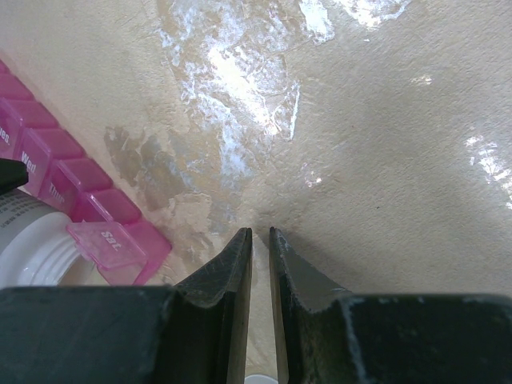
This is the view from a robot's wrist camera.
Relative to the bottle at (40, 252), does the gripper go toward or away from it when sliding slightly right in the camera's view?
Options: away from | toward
away from
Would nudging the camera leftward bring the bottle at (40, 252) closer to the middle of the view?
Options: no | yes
yes
